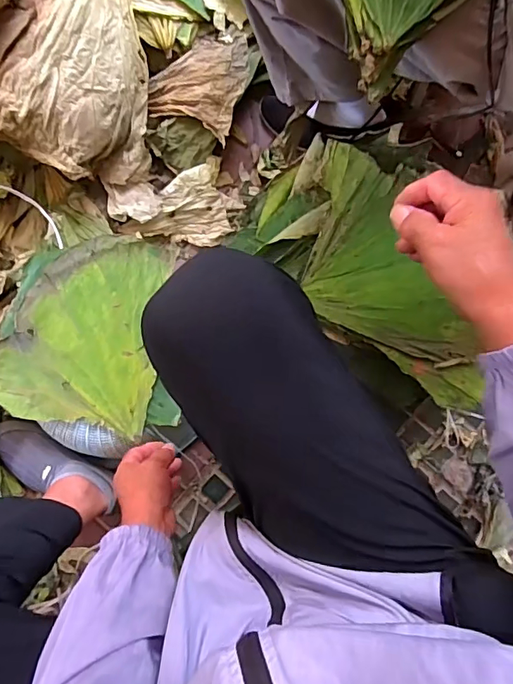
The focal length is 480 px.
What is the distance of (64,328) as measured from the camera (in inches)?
29.68

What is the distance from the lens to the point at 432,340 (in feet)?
2.260

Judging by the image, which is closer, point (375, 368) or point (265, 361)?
point (265, 361)

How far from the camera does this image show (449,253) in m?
0.378

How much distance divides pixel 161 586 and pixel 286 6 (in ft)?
2.015

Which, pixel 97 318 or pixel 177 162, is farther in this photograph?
pixel 177 162

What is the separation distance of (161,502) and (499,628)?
344mm

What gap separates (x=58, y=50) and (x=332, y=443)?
72.6cm

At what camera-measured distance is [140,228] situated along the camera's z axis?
2.850 feet

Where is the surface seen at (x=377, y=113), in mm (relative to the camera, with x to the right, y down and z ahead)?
(202, -381, 802)

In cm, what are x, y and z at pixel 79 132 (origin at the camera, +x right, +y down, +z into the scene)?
(-28.0, -33.1, 76.1)

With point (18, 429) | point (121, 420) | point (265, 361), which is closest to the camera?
point (265, 361)

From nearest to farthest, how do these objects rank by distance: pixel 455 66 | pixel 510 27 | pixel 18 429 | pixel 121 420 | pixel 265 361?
pixel 265 361, pixel 510 27, pixel 455 66, pixel 121 420, pixel 18 429

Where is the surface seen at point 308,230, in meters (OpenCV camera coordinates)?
(0.080, -0.172, 0.745)

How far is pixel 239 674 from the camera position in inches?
10.15

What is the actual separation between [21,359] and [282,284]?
0.543 meters

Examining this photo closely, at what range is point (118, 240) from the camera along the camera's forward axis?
752mm

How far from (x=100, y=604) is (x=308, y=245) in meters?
0.548

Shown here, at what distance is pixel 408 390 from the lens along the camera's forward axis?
782 mm

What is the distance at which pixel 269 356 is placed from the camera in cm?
38.7

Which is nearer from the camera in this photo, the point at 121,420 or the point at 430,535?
the point at 430,535

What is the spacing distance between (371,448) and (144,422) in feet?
1.434

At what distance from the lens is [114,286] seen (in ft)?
2.462
